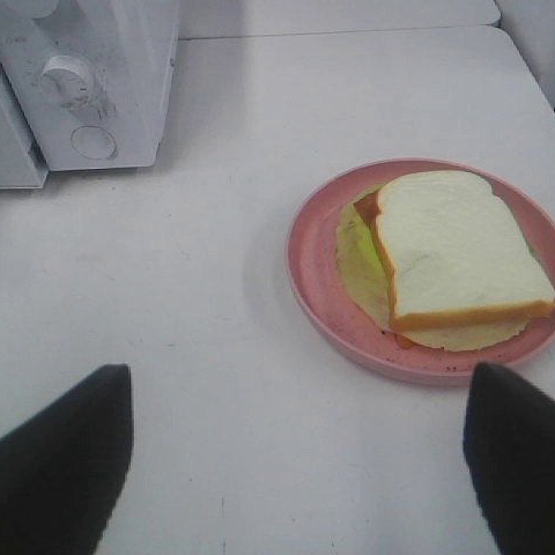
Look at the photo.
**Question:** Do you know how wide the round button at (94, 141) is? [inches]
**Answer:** 1.4

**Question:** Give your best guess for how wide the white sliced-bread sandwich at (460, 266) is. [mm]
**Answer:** 104

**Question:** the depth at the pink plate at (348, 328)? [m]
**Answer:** 0.418

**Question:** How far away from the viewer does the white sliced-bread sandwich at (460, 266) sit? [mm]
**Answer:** 398

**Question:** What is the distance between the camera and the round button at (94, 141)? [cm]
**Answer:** 49.2

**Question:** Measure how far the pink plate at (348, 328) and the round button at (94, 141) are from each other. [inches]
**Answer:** 10.5

